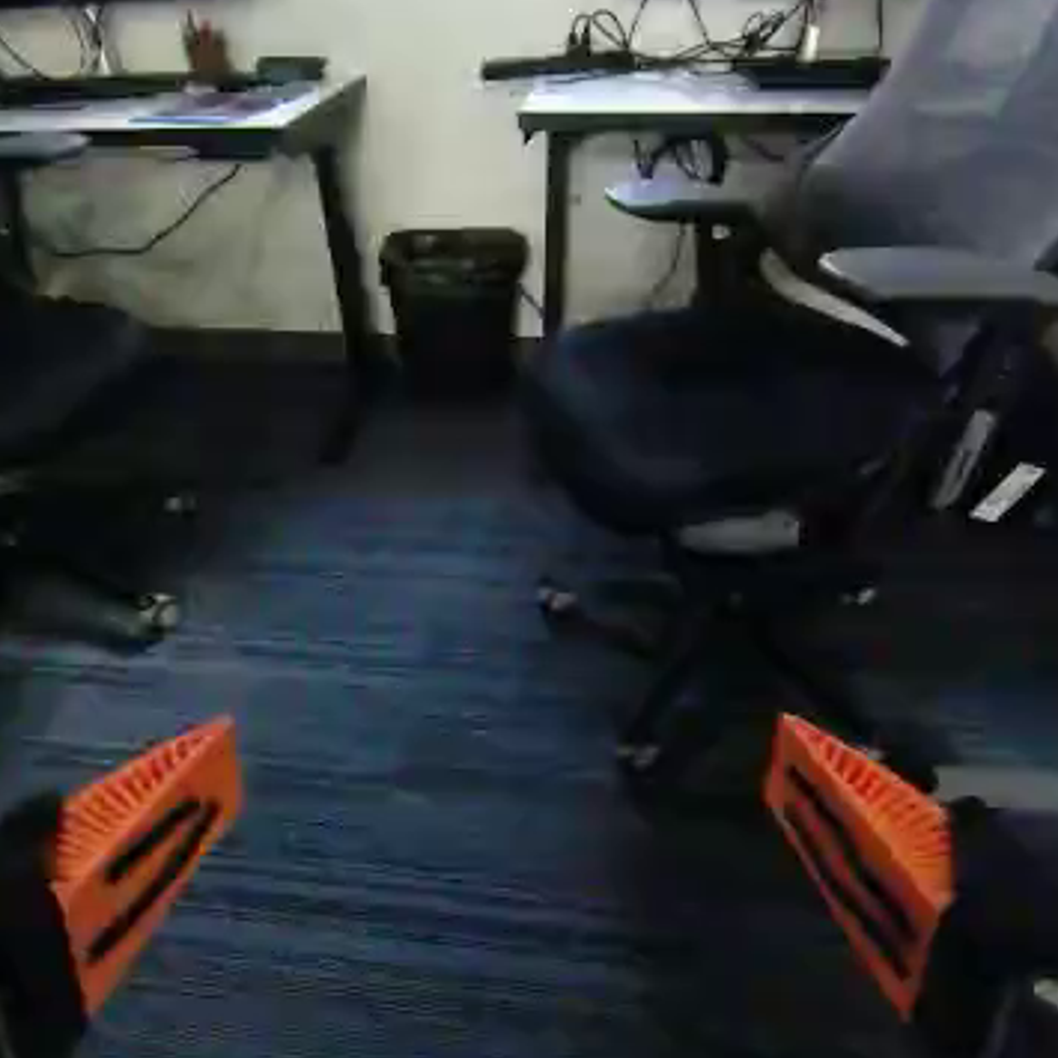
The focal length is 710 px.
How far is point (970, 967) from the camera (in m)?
0.108
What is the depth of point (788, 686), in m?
1.205
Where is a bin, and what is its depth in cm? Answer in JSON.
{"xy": [457, 308], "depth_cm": 178.9}
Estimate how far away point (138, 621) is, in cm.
134.5
